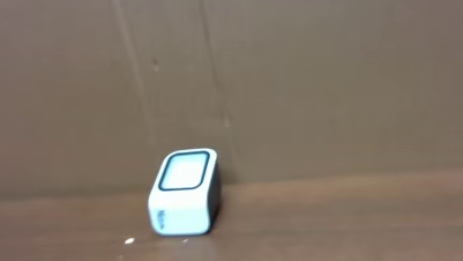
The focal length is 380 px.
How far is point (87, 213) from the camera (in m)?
0.674
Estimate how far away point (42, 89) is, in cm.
68.6
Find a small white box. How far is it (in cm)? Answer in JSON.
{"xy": [187, 187], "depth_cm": 54.3}
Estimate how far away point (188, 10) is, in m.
0.583
